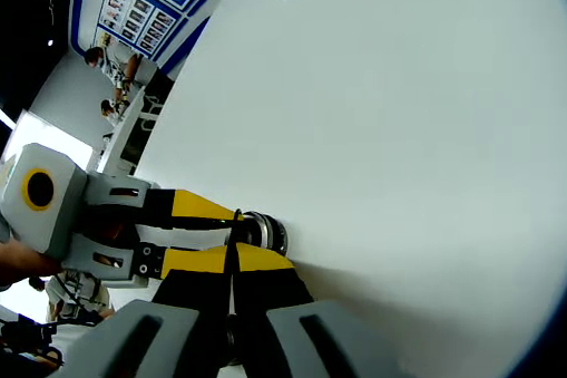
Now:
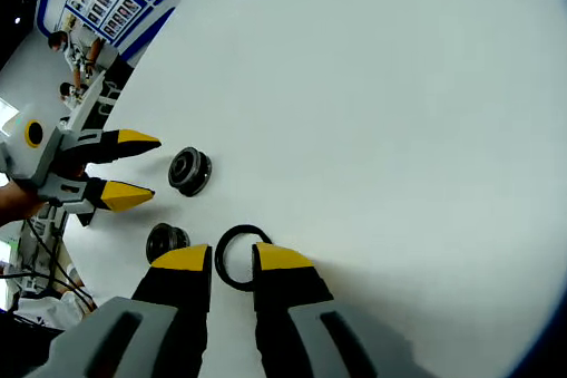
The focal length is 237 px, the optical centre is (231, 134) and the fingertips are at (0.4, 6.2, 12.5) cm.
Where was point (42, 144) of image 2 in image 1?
[55, 202]
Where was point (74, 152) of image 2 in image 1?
[107, 209]
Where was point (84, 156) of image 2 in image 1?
[123, 216]
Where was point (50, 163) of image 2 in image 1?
[71, 225]
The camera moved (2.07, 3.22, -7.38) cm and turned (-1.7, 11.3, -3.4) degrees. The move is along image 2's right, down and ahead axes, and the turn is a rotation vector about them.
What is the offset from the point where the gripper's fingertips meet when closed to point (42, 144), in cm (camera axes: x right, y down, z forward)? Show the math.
Same point in image 1: (55, 202)
Lens distortion: large, but it has little effect on this depth
Corrected for the turn = (55, 202) rotated by (1.7, -11.3, 3.4) degrees = (-34, 193)
Parallax in x = -34 - 42 = -76 px
Pixels from centre = -34 - 231 = -265 px
Depth = (focal length * move right - pixels from centre * move ahead) / parallax = (237 * 2.07 - (-265) * (-7.38)) / (-76) = (490.59 - 1955.7) / (-76) = -1465.11 / (-76) = 19.3 cm
Right of the camera ≈ -20.2 cm
Down from the camera ≈ 1.1 cm
Offset = (right, down, depth) - fingertips = (-20.2, 1.1, 19.3) - (0.4, 6.2, 12.5) = (-20.6, -5.1, 6.8) cm
Would closing now pinch that exact spot? no
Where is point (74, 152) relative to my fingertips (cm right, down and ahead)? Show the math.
Same point in image 1: (107, 209)
Lens distortion: too large to triangulate
Estimated depth ≈ 22.2 cm
Right of the camera ≈ -17.7 cm
Down from the camera ≈ 2.0 cm
Offset = (right, down, depth) - fingertips = (-17.7, 2.0, 22.2) - (0.4, 6.2, 12.5) = (-18.1, -4.2, 9.7) cm
Would closing now pinch that exact spot? no
